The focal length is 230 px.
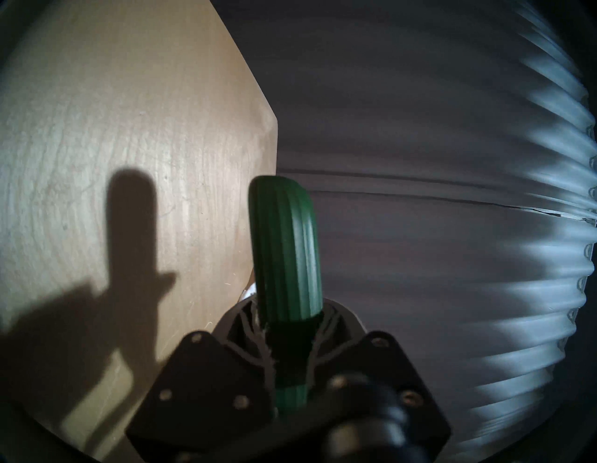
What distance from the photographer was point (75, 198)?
0.208 feet

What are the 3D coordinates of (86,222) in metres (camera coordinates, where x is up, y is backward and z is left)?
(0.003, -0.069, 0.074)

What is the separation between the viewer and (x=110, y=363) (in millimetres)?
78

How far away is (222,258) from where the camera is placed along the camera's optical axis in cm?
19.9

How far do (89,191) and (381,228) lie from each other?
40.94 inches

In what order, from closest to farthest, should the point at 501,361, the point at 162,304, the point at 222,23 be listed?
the point at 162,304
the point at 222,23
the point at 501,361

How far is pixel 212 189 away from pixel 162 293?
3.32 inches

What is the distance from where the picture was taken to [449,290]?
1032 mm

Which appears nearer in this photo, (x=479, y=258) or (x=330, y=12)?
(x=330, y=12)

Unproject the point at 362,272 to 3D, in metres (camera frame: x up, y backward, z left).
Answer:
(-0.198, -1.045, -0.312)

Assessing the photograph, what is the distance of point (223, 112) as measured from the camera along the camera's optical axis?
0.176 metres

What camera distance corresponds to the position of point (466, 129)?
0.874 m

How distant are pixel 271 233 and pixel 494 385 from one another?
1942 mm

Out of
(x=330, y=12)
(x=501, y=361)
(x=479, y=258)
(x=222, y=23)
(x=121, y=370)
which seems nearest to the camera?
(x=121, y=370)

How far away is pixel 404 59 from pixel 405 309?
1.134 m

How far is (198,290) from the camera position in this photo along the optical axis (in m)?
0.158

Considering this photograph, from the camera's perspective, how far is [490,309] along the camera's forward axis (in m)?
1.046

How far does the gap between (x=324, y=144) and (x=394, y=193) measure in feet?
1.195

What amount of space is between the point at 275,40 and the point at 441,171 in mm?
908

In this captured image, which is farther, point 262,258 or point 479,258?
point 479,258

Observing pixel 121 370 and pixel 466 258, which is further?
pixel 466 258

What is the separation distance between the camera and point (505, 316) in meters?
1.053

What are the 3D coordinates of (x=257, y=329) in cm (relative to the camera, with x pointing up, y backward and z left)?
(-4.1, -9.1, 1.5)
